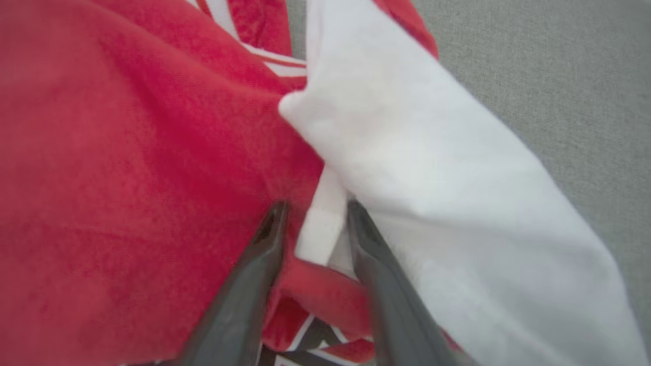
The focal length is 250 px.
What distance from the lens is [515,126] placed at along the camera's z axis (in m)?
0.130

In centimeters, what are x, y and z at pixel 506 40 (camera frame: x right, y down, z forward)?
(10.8, -8.4, 14.6)

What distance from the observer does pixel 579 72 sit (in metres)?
0.146

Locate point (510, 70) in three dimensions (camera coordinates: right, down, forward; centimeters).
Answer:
(10.5, -6.3, 13.9)

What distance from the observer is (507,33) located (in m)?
0.148

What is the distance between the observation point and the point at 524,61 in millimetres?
143

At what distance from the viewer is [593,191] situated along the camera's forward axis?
0.127 meters

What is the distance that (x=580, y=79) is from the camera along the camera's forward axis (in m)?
0.145

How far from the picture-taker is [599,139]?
13.5cm

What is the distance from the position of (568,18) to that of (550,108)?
0.280 ft

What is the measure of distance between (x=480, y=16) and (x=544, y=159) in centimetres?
9.5

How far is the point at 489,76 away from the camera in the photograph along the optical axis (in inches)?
5.36

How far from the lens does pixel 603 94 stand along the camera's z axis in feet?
0.474

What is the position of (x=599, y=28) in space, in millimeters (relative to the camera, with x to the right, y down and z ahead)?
(194, -108, 163)
